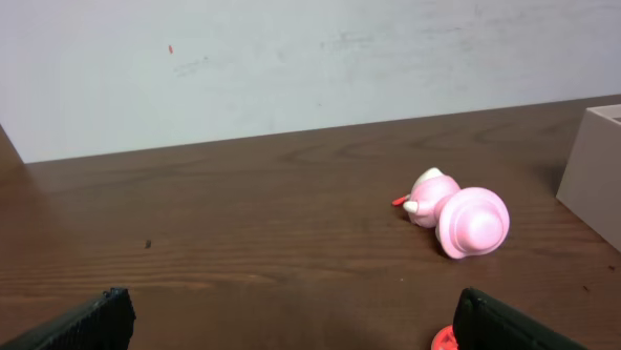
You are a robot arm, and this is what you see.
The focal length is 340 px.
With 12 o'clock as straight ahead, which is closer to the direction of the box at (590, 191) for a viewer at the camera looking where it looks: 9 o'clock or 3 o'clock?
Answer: 3 o'clock
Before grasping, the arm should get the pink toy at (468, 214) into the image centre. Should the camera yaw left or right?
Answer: Right
